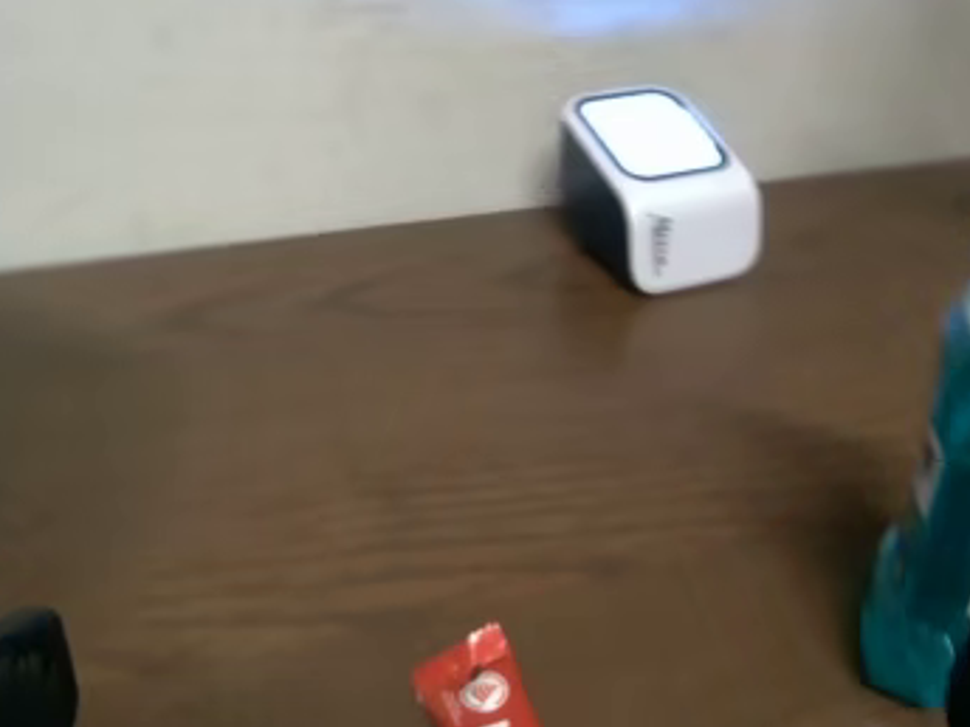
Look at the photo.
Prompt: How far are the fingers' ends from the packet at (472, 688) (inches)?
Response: around 8.1 inches

